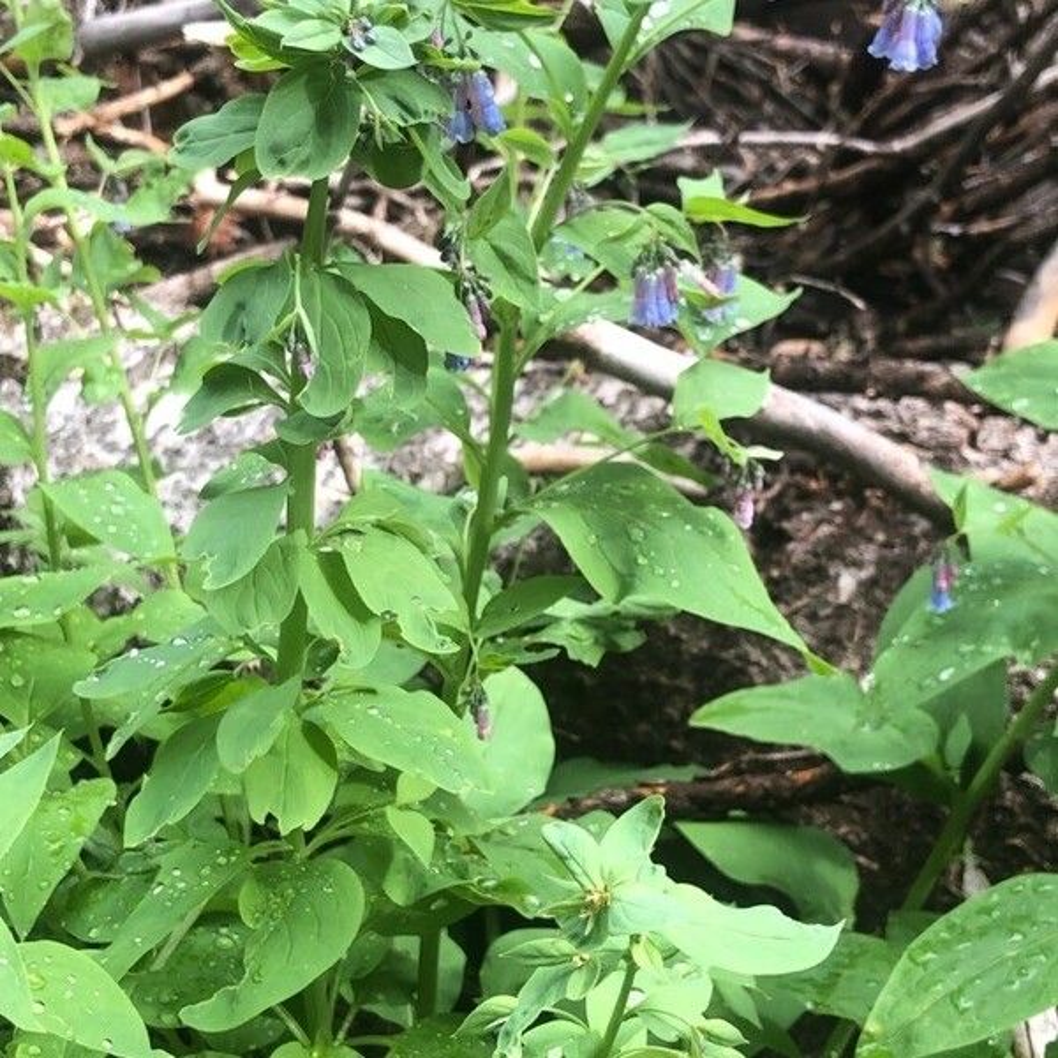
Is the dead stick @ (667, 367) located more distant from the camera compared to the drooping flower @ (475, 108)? Yes.
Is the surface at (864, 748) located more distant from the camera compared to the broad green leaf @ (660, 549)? Yes.
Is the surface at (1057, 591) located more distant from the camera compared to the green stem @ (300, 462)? Yes.
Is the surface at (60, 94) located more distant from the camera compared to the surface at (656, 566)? Yes.
